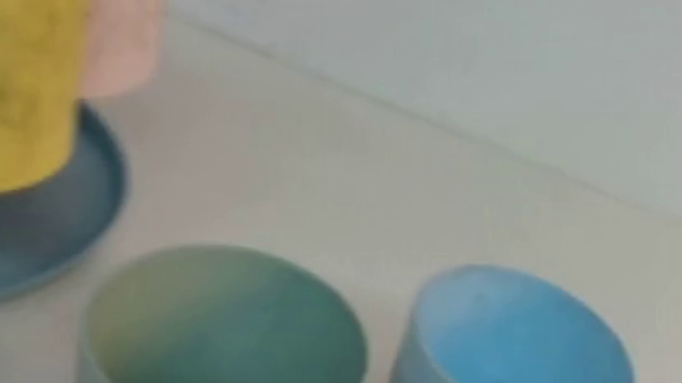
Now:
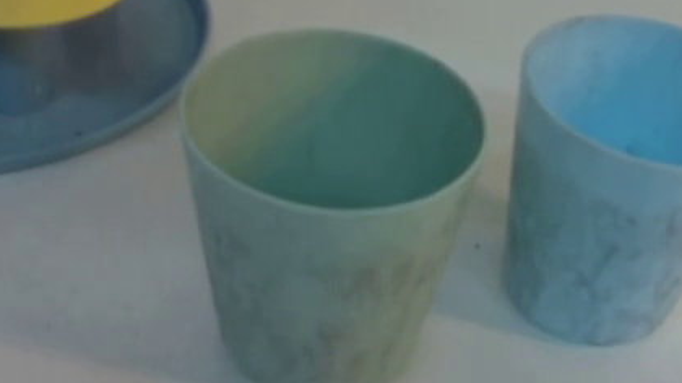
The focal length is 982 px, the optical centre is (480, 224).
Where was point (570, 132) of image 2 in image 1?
[441, 381]
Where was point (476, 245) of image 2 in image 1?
out of view
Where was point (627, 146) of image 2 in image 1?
out of view
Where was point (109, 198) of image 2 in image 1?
out of view
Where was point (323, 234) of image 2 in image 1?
out of view
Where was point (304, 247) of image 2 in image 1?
out of view
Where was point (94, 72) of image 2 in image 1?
[4, 226]
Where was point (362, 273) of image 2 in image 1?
out of view
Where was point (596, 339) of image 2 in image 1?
out of view
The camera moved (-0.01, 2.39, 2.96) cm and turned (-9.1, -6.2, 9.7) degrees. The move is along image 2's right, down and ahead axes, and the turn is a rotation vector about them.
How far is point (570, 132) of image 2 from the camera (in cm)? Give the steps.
Same point in image 1: (441, 381)
Lens distortion: small
With the camera's turn undone = (441, 381) rotated by (9.1, 6.2, -9.7) degrees = (561, 220)
Parallax in y = 220 - 132 = 88 px
Pixels from centre = 220 - 224 = -4 px
Depth = (focal length * move down - pixels from centre * move ahead) / parallax = (982 * 2.39 - (-4) * 2.96) / 88 = (2346.98 - (-11.84)) / 88 = 2358.82 / 88 = 26.8 cm
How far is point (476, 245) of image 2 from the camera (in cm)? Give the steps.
Same point in image 1: out of view, so can't triangulate
Depth by eye ~ 35.7 cm
